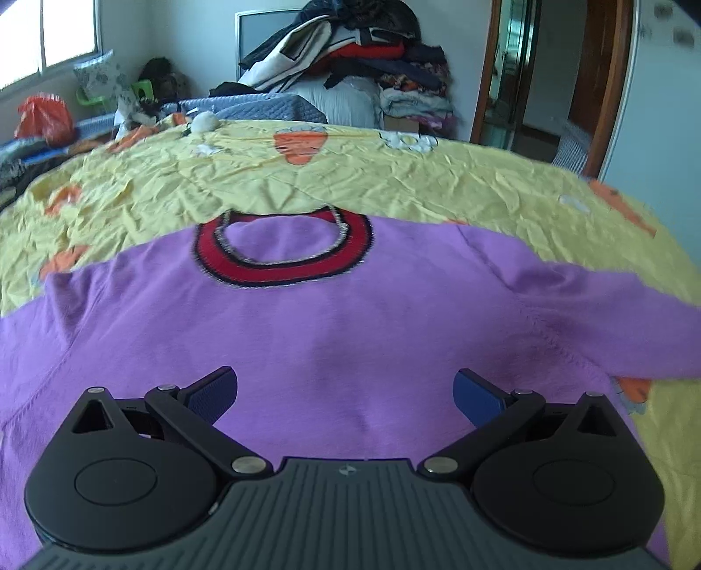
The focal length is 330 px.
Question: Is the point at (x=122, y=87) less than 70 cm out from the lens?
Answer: No

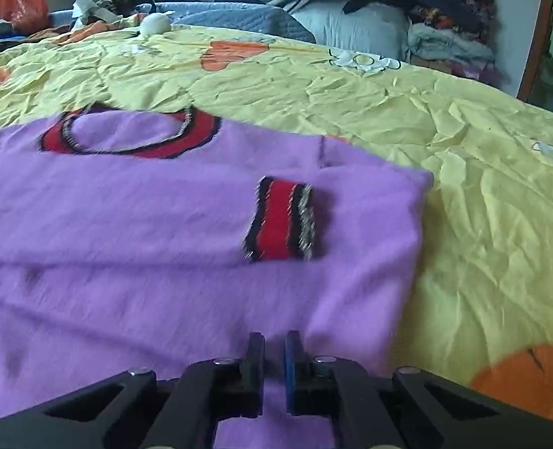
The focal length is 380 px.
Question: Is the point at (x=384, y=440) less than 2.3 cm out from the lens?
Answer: No

